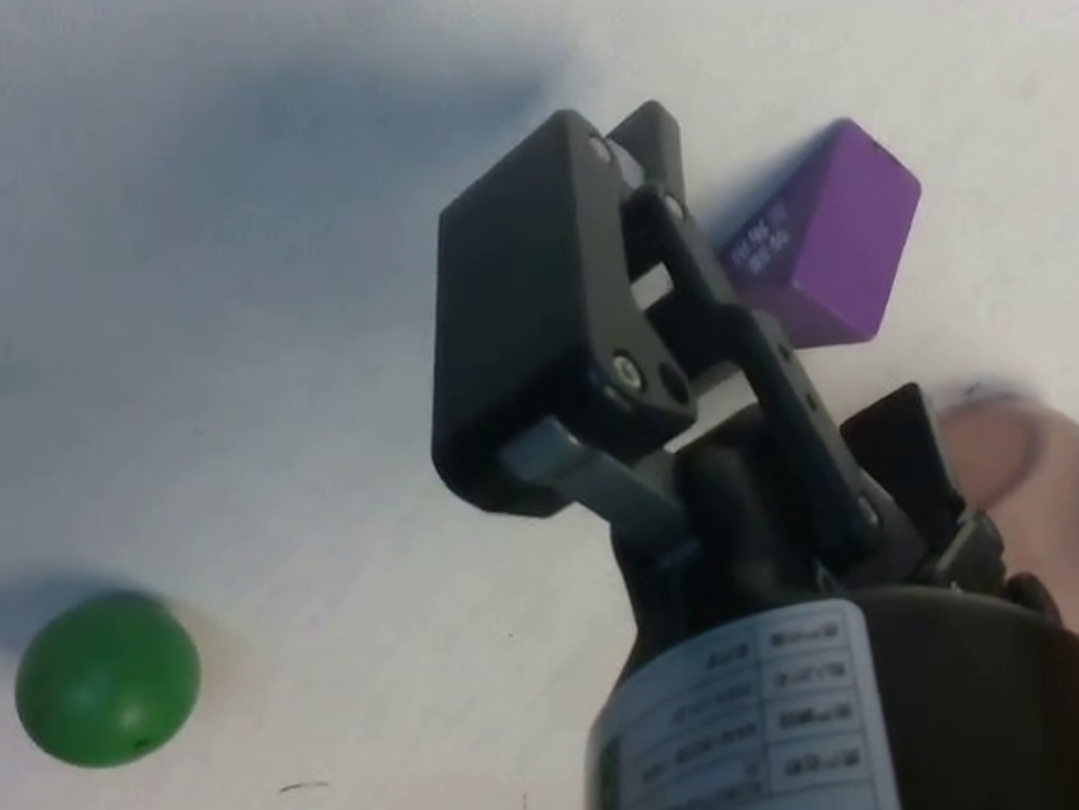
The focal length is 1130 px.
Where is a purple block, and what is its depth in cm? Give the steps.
Location: (812, 260)
Opposite edges: (777, 191), (889, 293)
Span in pixels = sqrt((889 - 777)^2 + (293 - 191)^2) = 151 px
True span ≈ 3.5 cm
Distance from the camera = focal length * true span / span in pixels = 1130 * 3.5 / 151 = 26.2 cm
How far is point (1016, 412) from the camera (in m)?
0.31
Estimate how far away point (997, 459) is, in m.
0.30
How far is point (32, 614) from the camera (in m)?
0.31
